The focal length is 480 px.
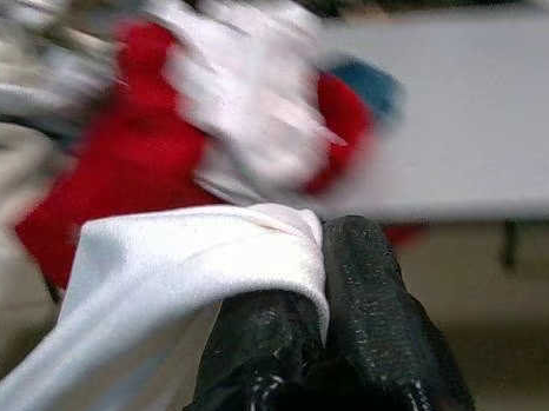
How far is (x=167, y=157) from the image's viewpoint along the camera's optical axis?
35.2 cm

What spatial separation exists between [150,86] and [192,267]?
13.96 inches

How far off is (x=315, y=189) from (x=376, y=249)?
313 millimetres

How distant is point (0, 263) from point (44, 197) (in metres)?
0.060

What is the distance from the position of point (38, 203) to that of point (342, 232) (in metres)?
0.364

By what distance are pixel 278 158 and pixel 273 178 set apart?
0.016 metres

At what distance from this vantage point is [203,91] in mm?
389

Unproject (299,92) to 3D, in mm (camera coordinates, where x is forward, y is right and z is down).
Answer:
(417, 22, -101)

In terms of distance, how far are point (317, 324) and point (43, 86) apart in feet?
1.321

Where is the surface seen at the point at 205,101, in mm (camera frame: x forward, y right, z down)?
(381, -56, -84)

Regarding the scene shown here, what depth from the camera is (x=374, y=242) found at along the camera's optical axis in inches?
3.01

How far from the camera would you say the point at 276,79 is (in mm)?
411

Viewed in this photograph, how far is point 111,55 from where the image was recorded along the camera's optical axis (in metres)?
0.436

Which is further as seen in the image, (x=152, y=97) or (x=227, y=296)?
(x=152, y=97)

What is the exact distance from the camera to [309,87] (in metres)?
0.435

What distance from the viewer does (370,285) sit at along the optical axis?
0.067m

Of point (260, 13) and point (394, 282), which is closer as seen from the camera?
point (394, 282)

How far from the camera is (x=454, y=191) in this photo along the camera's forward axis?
0.387m

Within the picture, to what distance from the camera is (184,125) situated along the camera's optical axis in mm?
371

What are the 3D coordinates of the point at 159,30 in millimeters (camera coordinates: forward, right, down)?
(430, -105, -161)
